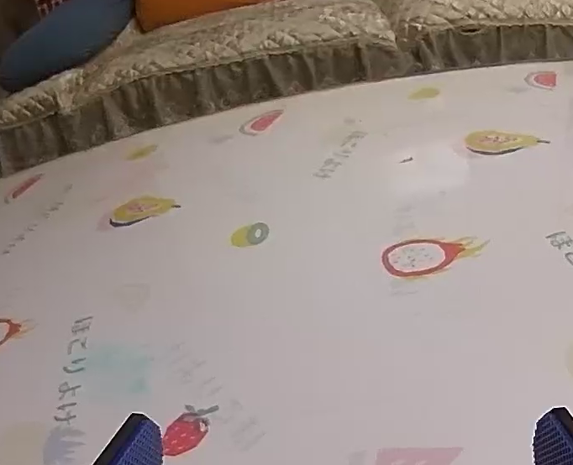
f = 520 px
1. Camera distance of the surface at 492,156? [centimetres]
Depth: 35.5 centimetres.
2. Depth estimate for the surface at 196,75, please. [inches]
42.6 inches or so.
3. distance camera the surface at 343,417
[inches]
That's 8.0 inches.
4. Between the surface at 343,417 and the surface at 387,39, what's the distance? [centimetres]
Approximately 98.1 centimetres.
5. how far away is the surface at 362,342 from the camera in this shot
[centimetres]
I'd estimate 23.6 centimetres.
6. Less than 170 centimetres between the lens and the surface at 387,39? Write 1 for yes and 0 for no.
1
